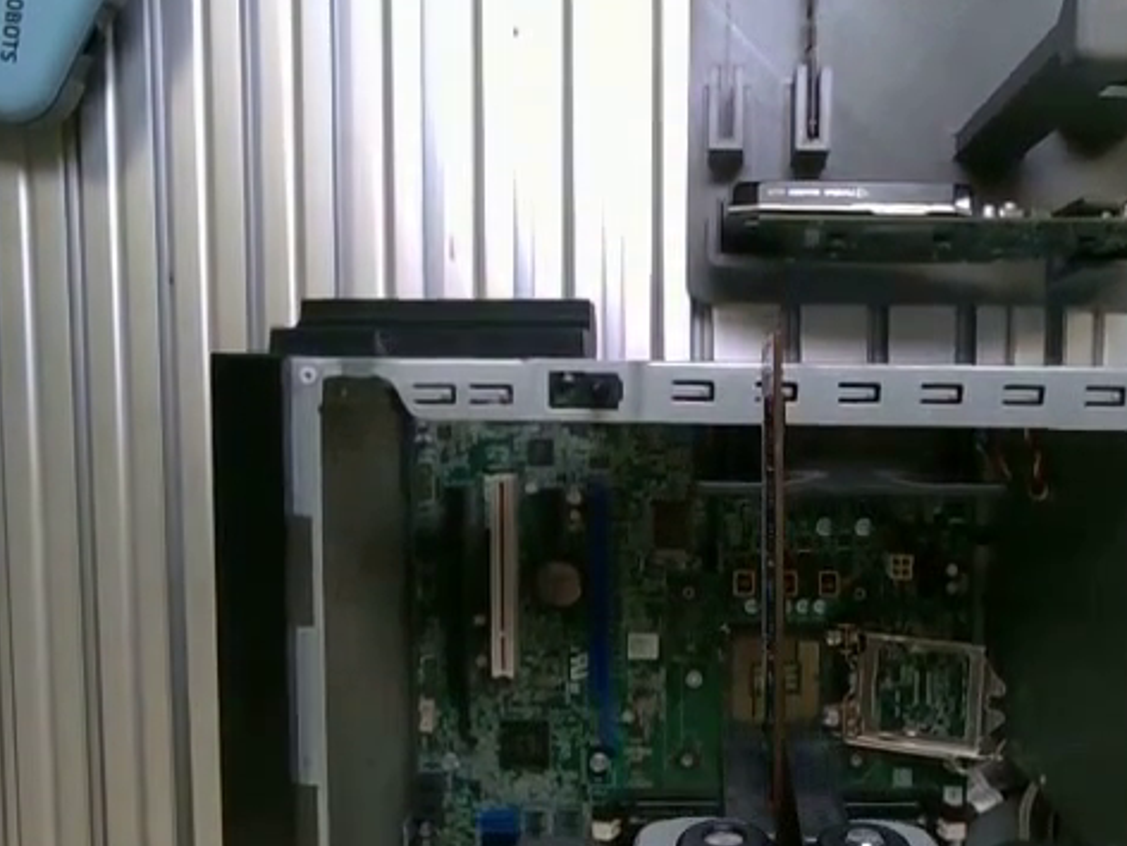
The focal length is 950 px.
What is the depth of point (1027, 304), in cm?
41.8
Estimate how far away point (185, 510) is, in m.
0.419
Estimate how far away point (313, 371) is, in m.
0.254
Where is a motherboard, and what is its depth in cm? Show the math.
Position in the image: (590, 586)
Opposite edges: (415, 653), (978, 649)
Size in pixels = sqrt((978 - 415)^2 + (653 - 649)^2) = 563 px
True size ≈ 24.0 cm
Distance from the camera = focal length * true size / size in pixels = 950 * 24.0 / 563 = 40.5 cm
